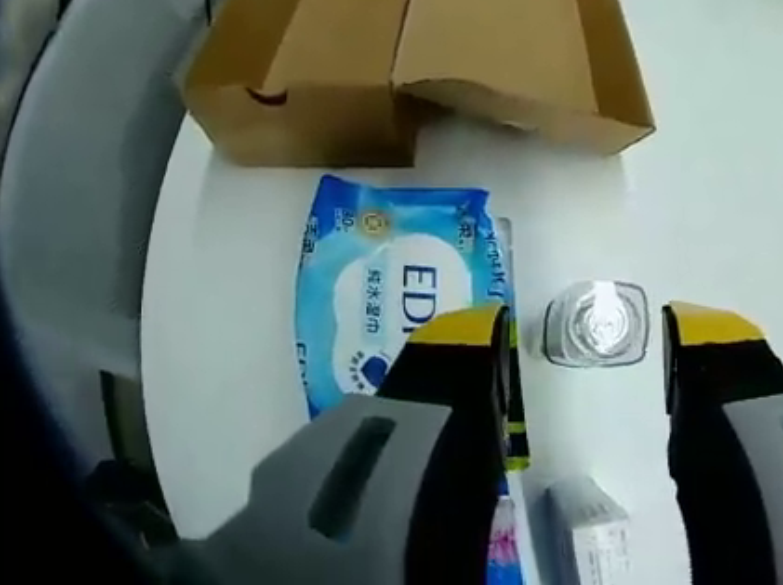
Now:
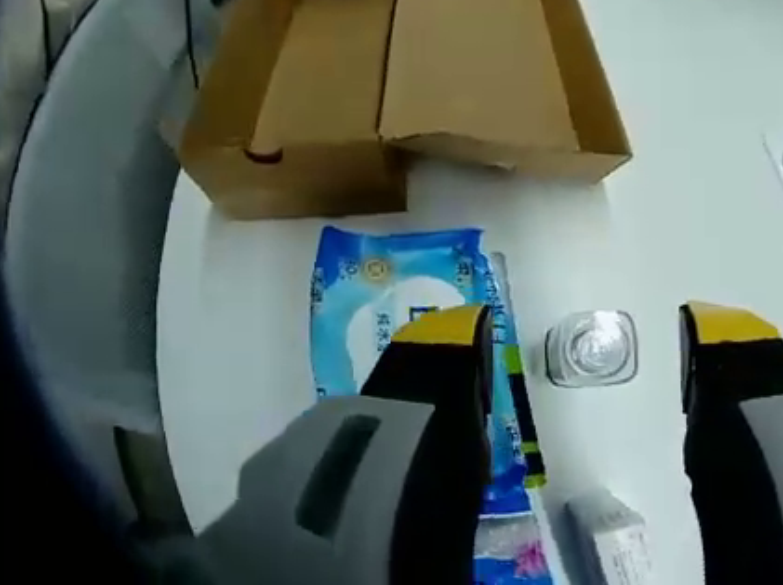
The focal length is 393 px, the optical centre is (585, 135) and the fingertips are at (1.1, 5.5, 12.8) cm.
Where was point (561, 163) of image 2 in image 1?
[580, 129]
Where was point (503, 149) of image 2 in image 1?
[516, 103]
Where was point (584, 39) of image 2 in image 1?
[613, 11]
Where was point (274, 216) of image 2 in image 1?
[275, 163]
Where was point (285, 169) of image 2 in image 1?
[289, 113]
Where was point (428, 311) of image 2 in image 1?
[423, 272]
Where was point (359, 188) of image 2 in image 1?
[366, 140]
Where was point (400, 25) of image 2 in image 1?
out of view
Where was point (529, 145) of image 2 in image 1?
[544, 102]
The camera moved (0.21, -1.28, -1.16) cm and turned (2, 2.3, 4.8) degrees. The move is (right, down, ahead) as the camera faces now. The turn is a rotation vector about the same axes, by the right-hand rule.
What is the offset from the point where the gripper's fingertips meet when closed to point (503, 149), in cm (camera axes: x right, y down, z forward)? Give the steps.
Match in image 1: (516, 103)
Lens distortion: small
Without the rotation = (516, 103) rotated by (-2, -2.3, -4.8) degrees = (498, 123)
Parallax in y = 123 - 149 = -26 px
Pixels from centre = 123 - 135 = -12 px
Depth = (focal length × move down - pixels from centre × move ahead) / parallax = (393 × (-1.28) - (-12) × (-1.16)) / (-26) = (-503.04 - 13.92) / (-26) = -516.96 / (-26) = 19.9 cm
Right of the camera = (x - centre x) × depth / focal length = (503 - 585) × 19.9 / 393 = -4.2 cm
Down from the camera = (y - centre y) × depth / focal length = (149 - 135) × 19.9 / 393 = 0.7 cm
From the fingertips = (right, down, depth) - fingertips = (-4.2, 0.7, 19.9) - (1.1, 5.5, 12.8) = (-5.3, -4.8, 7.1) cm
Would the fingertips close on that exact spot? no
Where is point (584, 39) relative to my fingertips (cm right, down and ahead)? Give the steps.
Match in image 1: (613, 11)
Lens distortion: too large to triangulate
Depth by eye ≈ 32.2 cm
Right of the camera = (x - centre x) × depth / focal length = (584 - 585) × 32.2 / 393 = -0.1 cm
Down from the camera = (y - centre y) × depth / focal length = (39 - 135) × 32.2 / 393 = -7.9 cm
From the fingertips = (right, down, depth) - fingertips = (-0.1, -7.9, 32.2) - (1.1, 5.5, 12.8) = (-1.2, -13.4, 19.4) cm
Would the fingertips close on that exact spot? no
